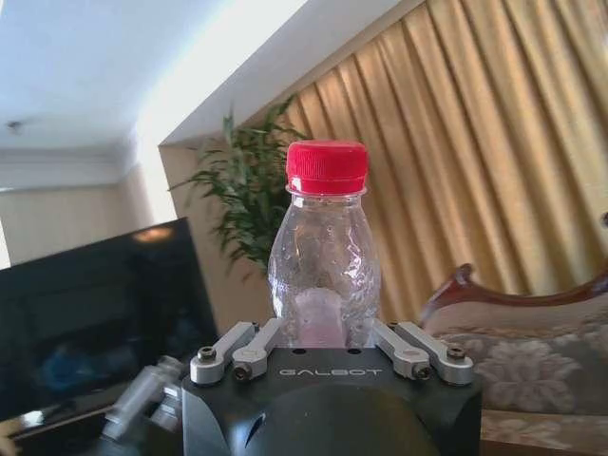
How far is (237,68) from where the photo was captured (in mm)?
2102

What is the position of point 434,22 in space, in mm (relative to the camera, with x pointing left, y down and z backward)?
(-775, -1197, -2116)

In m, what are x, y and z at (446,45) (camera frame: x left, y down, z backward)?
(-0.833, -1.049, -2.084)

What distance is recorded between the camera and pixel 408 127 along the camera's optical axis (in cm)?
230.2

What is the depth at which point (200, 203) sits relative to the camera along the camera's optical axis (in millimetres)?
2931

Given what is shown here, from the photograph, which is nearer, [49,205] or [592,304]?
[592,304]

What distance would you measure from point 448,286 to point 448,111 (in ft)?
3.422

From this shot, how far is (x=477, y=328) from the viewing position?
146.3 centimetres

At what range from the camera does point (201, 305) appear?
8.038 ft

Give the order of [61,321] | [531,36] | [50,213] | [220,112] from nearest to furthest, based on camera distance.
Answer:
[531,36]
[61,321]
[220,112]
[50,213]

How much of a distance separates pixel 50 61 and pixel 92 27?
34.8 cm

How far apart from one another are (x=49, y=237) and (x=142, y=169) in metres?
0.918

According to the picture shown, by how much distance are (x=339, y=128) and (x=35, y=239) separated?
2508 millimetres

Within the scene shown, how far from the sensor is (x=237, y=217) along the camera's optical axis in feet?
7.313

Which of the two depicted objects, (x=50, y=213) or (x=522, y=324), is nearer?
(x=522, y=324)

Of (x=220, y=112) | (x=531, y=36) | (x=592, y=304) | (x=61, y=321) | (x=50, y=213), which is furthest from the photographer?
(x=50, y=213)

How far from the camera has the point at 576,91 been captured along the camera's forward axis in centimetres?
170.9

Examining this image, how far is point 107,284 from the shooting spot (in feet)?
7.729

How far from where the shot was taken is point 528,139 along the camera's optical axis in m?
1.874

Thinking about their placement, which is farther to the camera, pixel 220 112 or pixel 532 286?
pixel 220 112

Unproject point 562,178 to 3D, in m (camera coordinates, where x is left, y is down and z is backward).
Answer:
(-1.290, -0.256, -1.804)

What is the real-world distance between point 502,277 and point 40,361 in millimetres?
2585

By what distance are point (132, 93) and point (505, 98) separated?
2250mm
